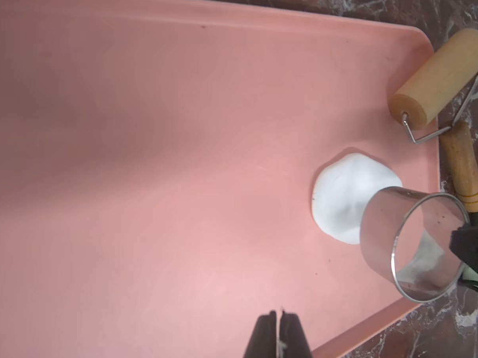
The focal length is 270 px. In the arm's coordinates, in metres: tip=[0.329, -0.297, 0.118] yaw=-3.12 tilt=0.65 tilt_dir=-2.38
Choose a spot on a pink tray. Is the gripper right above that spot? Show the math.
Pink tray: pixel (122, 131)
Going straight down, the gripper lands at: (205, 250)
Offset right in the picture ≈ -0.047 m
Offset up in the picture ≈ 0.074 m
Picture right, in the arm's axes = (cos(yaw), sin(yaw)) = (cos(-3.12), sin(-3.12)) = (-1.000, -0.022)
Picture up, in the arm's axes = (-sin(yaw), cos(yaw)) = (0.022, -1.000)
Move = offset right * picture right + offset up * picture up = -0.047 * (-1.000, -0.022) + 0.074 * (0.022, -1.000) = (0.049, -0.073) m
Goal = tip + move = (0.329, -0.297) + (0.049, -0.073) = (0.378, -0.370) m
Length of the move = sqrt(0.049^2 + (-0.073)^2) = 0.088 m
Lined up (within 0.02 m)? 0.088 >= 0.02, so no
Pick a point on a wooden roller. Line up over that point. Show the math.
Wooden roller: pixel (456, 142)
Going straight down, the gripper lands at: (205, 250)
Offset right in the picture ≈ 0.254 m
Offset up in the picture ≈ 0.077 m
Picture right, in the arm's axes = (cos(yaw), sin(yaw)) = (cos(-3.12), sin(-3.12)) = (-1.000, -0.022)
Picture up, in the arm's axes = (-sin(yaw), cos(yaw)) = (0.022, -1.000)
Move = offset right * picture right + offset up * picture up = 0.254 * (-1.000, -0.022) + 0.077 * (0.022, -1.000) = (-0.252, -0.083) m
Goal = tip + move = (0.329, -0.297) + (-0.252, -0.083) = (0.077, -0.380) m
Length of the move = sqrt((-0.252)^2 + (-0.083)^2) = 0.265 m
Lined up before moving (within 0.02 m)? 0.265 >= 0.02, so no
